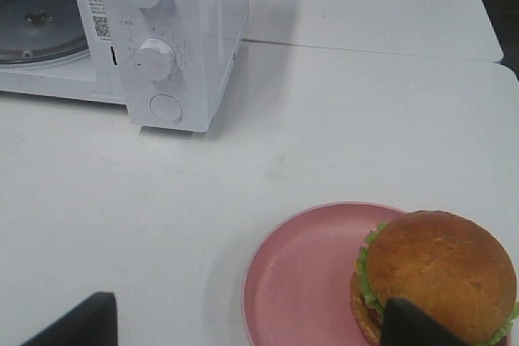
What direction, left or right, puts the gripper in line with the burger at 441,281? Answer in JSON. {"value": "right"}
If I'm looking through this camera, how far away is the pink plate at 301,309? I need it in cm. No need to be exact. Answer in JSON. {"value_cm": 40}
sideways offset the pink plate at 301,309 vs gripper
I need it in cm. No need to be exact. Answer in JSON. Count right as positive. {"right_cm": 4}
